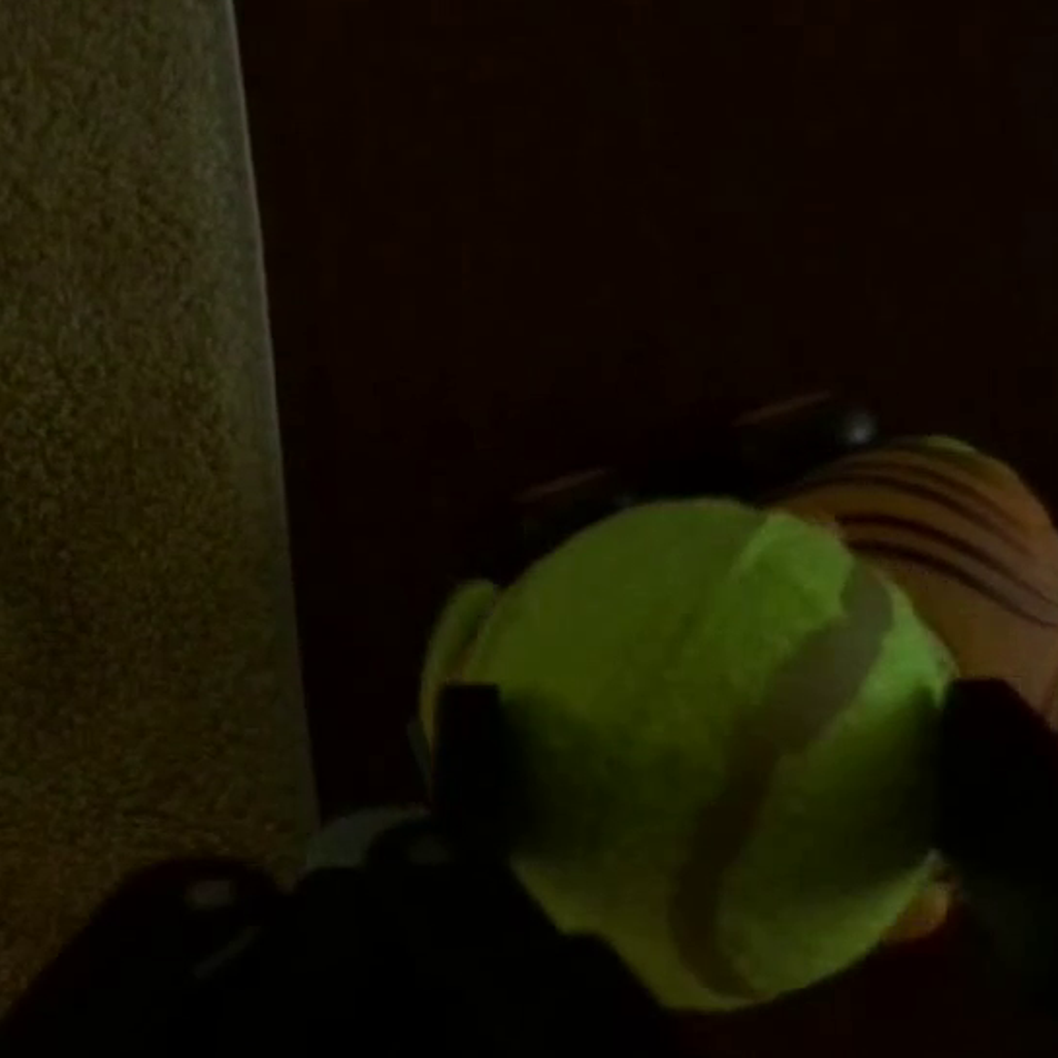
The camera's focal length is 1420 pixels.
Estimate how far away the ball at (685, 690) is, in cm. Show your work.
Real span: about 6.0 cm
Endpoints: (584, 530), (857, 962)
Span in pixels = sqrt((857 - 584)^2 + (962 - 530)^2) = 511 px
Distance = focal length * real span / span in pixels = 1420 * 6.0 / 511 = 16.7 cm
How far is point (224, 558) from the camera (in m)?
0.27
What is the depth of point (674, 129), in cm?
27.2
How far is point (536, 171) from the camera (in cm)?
27.1
